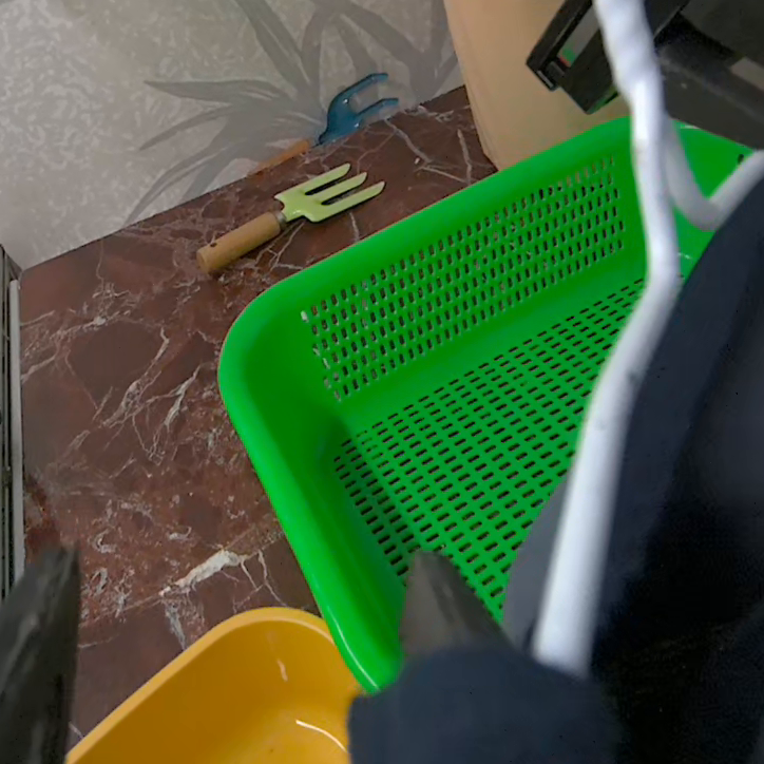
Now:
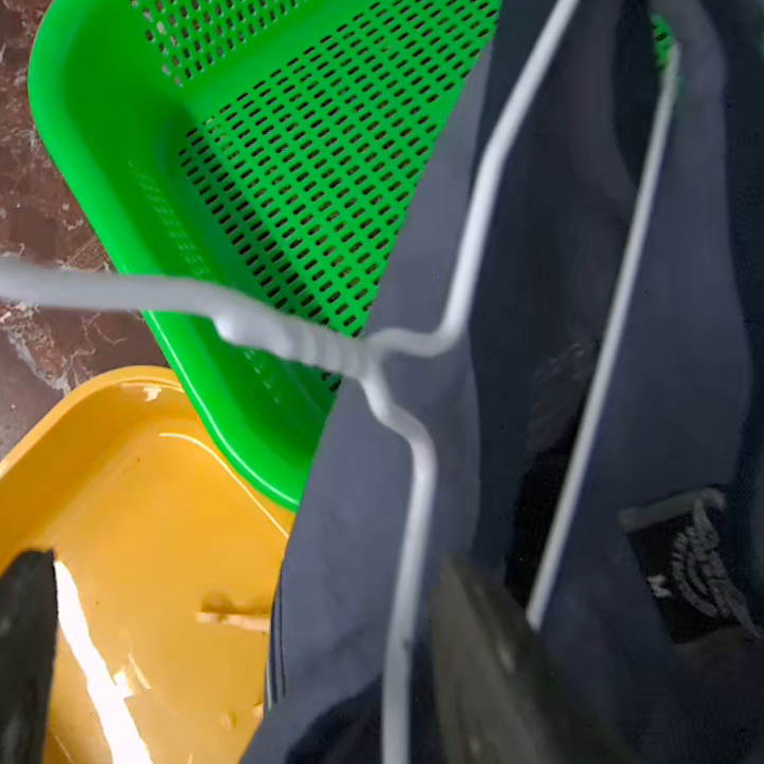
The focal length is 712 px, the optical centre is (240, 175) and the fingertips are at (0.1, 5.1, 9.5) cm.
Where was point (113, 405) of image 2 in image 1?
[252, 669]
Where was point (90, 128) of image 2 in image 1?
[266, 409]
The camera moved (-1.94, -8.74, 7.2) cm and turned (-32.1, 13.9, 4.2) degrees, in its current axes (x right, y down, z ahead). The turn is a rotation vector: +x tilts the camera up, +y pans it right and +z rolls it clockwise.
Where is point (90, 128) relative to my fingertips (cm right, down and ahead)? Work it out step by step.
Match in image 1: (266, 409)
Lens distortion: small, but non-square pixels can throw off triangulation
Depth by eye ≈ 31.9 cm
Right of the camera = (x − centre x) × depth / focal length = (90 − 240) × 31.9 / 712 = -6.7 cm
Down from the camera = (y − centre y) × depth / focal length = (128 − 175) × 31.9 / 712 = -2.1 cm
Offset = (right, down, depth) − fingertips = (-6.7, -2.1, 31.9) − (0.1, 5.1, 9.5) = (-6.8, -7.2, 22.4) cm
Between the fingers? no
